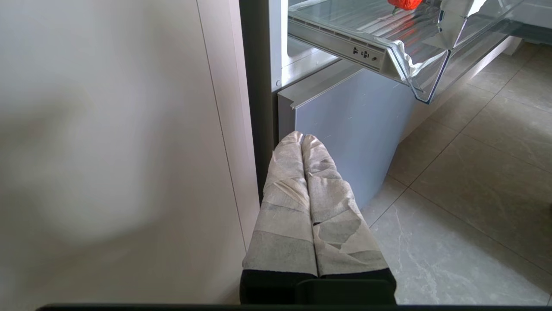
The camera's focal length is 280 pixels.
Q: Camera distance of the surface at (300, 85)? (Unit: m) Roughly is fine. Number only.
A: 0.53
Q: Give a pixel on any drawer, and its distance along the optical axis in m.
A: (414, 64), 0.42 m
